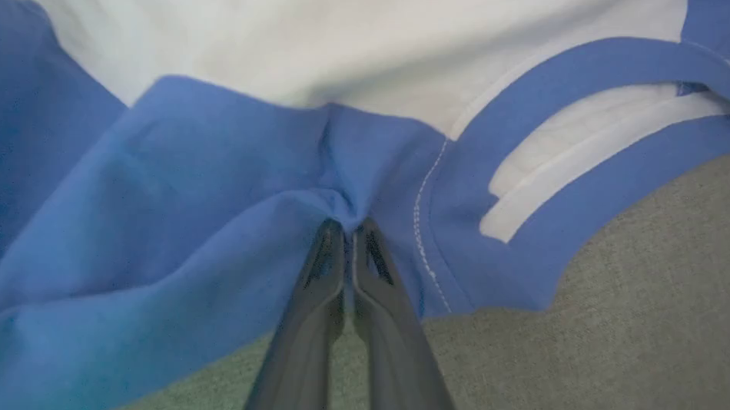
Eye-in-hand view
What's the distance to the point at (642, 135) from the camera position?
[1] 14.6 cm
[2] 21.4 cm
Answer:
1
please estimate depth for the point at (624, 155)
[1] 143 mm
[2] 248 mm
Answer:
1
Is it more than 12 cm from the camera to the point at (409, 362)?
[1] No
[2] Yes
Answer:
1
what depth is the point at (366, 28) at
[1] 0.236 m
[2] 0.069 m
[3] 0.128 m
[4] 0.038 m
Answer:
3
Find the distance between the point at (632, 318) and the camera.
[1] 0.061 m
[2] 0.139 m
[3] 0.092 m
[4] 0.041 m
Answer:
2
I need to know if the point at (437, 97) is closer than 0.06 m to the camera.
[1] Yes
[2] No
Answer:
2
